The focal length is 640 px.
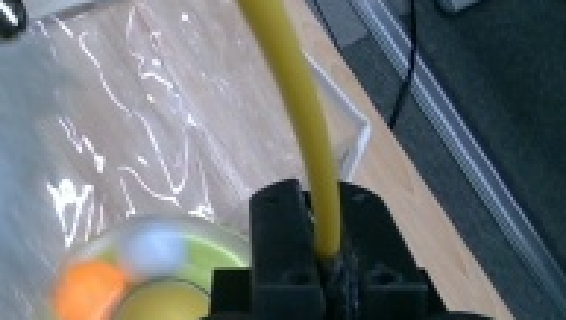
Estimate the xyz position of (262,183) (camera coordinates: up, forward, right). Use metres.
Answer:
(-0.020, 0.540, -0.018)

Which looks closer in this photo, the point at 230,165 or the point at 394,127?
the point at 230,165

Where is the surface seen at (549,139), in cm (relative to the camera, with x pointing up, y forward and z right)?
(4.9, 159.5, 65.5)

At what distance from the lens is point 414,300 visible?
8.0 cm

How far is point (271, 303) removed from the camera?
0.265ft

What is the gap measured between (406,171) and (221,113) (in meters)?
0.183

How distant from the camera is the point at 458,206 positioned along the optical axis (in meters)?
1.449

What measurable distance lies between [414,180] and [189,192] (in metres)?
0.217

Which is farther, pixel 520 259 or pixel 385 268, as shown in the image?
pixel 520 259

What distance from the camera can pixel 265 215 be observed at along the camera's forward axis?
0.108 m

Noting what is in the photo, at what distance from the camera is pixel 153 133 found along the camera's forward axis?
1.690 feet

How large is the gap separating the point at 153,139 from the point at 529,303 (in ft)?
3.897

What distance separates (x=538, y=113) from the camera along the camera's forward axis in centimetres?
160.5

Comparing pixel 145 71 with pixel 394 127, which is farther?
pixel 394 127

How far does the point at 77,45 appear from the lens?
511 mm

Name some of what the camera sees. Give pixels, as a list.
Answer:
- yellow wand (291, 95)

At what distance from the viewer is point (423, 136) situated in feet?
4.817

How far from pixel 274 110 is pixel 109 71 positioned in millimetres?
144
